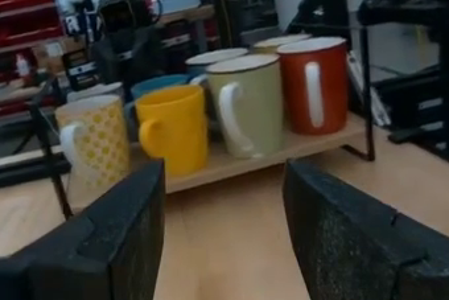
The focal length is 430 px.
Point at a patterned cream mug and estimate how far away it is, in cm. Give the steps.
Location: (91, 120)
Endpoints: (61, 148), (127, 137)
Span in pixels = √((127 - 61)² + (148 - 137)²) = 67 px
Real span ≈ 8.2 cm
Depth = focal length · real span / span in pixels = 430 · 8.2 / 67 = 52.6 cm
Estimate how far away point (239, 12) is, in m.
4.718
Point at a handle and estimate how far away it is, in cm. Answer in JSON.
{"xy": [233, 90], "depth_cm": 53.0}
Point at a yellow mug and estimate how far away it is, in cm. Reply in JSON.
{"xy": [171, 109], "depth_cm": 51.6}
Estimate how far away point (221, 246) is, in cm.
45.2
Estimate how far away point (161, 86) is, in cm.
61.4
